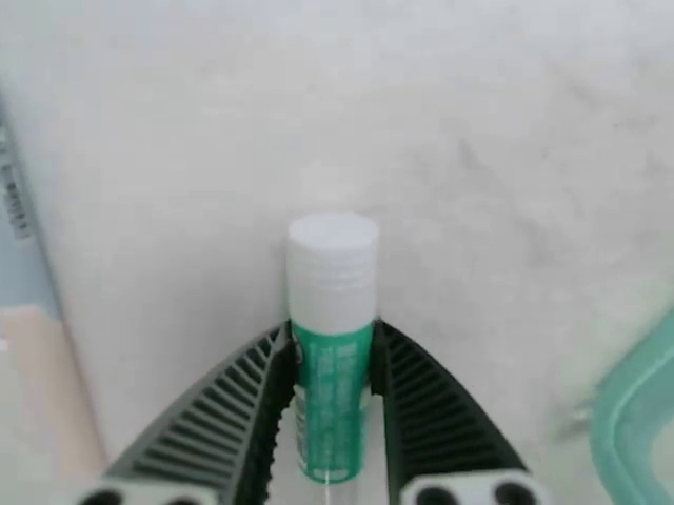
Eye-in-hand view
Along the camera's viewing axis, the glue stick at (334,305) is 11.0 centimeters out.
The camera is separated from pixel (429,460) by 8.3 centimeters.
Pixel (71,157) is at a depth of 12.0 centimeters.
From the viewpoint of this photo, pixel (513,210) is 12.4 centimeters away.
